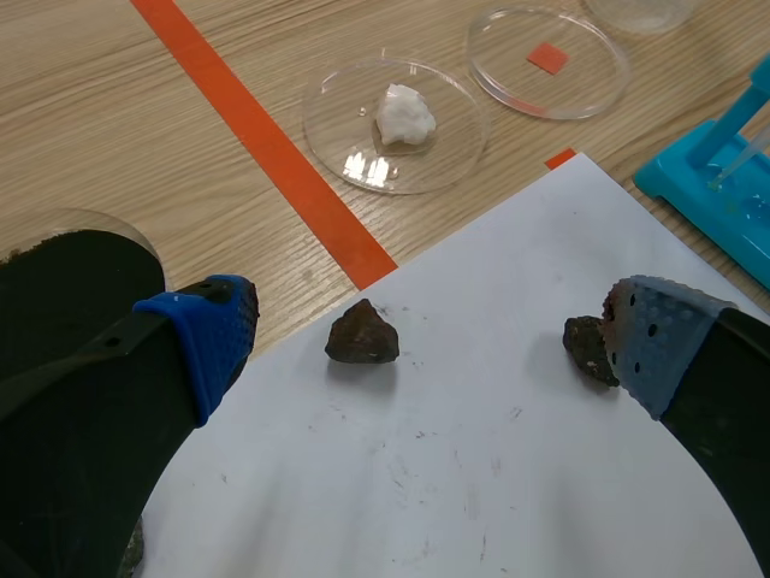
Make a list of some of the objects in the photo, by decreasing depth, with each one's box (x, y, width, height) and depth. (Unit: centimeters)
- clear petri dish: [467, 5, 163, 114]; 26.4 cm
- clear petri dish: [304, 58, 184, 137]; 23.0 cm
- white crumpled material: [377, 84, 60, 62]; 21.8 cm
- blue plastic stand: [635, 55, 135, 234]; 20.7 cm
- clear petri dish: [0, 208, 162, 61]; 18.7 cm
- white paper sheet: [143, 155, 621, 423]; 16.6 cm

